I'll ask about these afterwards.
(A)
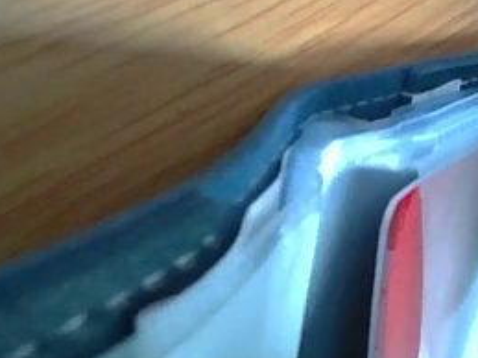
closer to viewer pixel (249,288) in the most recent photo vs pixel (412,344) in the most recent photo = pixel (249,288) in the most recent photo
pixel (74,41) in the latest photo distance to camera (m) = 0.052
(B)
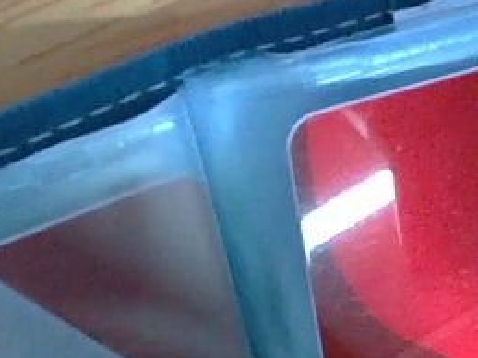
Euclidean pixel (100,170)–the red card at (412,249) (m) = 0.035
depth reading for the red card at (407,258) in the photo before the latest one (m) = 0.081
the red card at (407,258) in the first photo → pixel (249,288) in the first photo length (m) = 0.027
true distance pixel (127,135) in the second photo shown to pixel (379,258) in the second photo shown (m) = 0.030
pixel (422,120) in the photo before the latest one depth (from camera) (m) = 0.077
